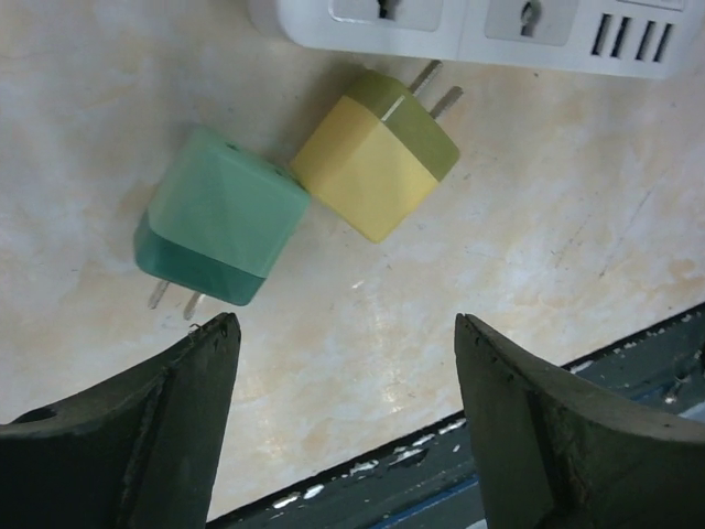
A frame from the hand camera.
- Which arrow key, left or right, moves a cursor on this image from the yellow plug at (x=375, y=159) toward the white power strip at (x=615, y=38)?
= right
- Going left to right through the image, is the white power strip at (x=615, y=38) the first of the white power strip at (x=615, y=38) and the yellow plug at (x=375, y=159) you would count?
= no
